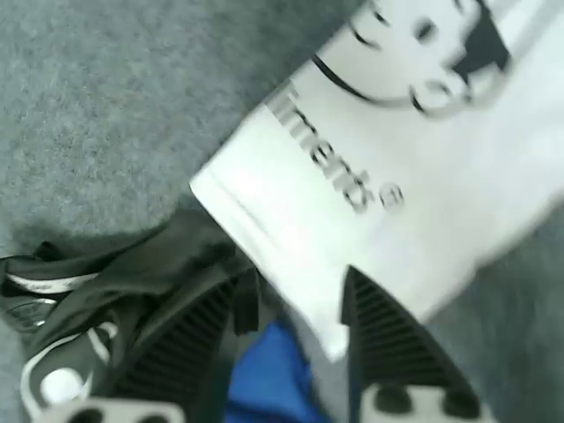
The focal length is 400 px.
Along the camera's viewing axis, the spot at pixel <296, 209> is 9.0 inches out.
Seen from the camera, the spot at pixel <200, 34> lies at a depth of 9.2 inches.
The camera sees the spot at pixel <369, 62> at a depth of 8.4 inches.
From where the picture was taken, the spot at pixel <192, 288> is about 8.9 inches away.
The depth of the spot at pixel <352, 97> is 8.6 inches.
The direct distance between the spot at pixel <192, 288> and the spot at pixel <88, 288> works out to 2.5 inches.
